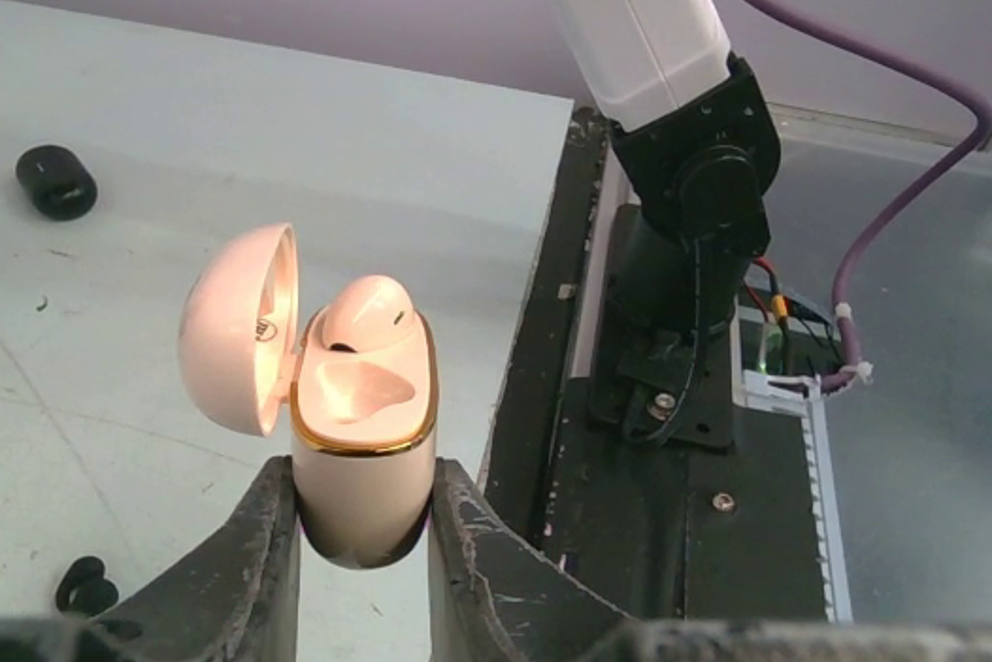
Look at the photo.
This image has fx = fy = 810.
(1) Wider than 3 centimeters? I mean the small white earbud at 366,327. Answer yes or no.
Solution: No
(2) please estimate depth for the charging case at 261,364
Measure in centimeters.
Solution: 11.4
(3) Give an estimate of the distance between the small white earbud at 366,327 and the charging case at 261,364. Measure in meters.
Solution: 0.023
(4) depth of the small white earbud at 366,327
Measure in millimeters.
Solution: 131
